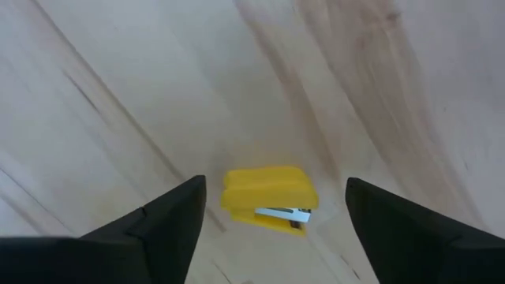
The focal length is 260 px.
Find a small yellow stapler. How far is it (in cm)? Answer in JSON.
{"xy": [268, 193], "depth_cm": 9.6}
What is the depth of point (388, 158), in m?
0.109
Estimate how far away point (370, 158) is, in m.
0.109
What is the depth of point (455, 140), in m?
0.108
